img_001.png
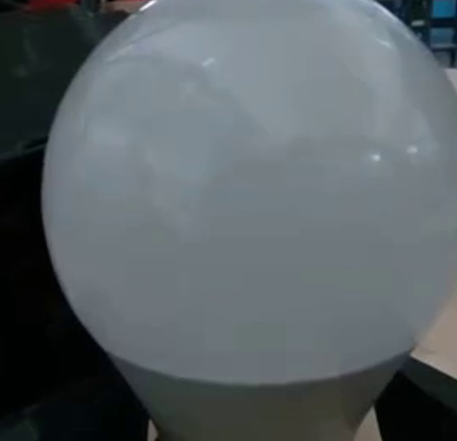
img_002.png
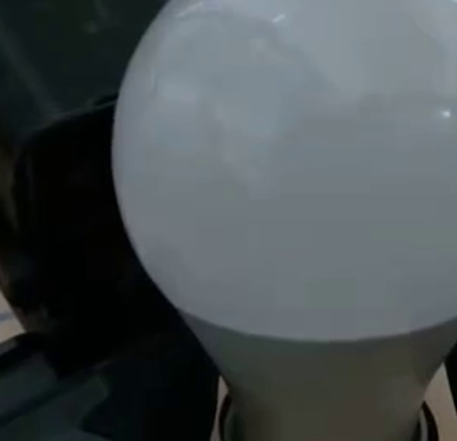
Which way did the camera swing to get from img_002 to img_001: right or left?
right
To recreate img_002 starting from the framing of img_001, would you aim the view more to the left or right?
left
